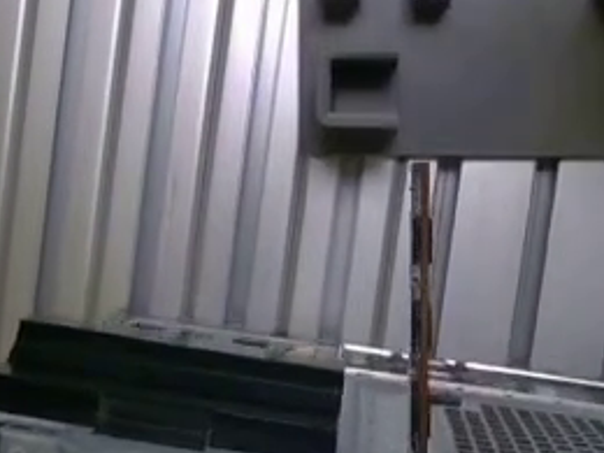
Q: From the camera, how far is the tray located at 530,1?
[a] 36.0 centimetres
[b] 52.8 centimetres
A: a
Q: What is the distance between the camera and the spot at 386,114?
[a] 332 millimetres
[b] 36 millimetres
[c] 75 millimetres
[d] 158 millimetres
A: a
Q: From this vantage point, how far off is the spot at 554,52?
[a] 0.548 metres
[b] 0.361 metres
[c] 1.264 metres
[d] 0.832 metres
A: b
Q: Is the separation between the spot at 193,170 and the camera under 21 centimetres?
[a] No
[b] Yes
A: a
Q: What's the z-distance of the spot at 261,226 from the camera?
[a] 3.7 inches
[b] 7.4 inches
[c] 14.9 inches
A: c
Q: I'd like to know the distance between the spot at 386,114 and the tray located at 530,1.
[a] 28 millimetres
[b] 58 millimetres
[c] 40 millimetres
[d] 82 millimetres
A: d
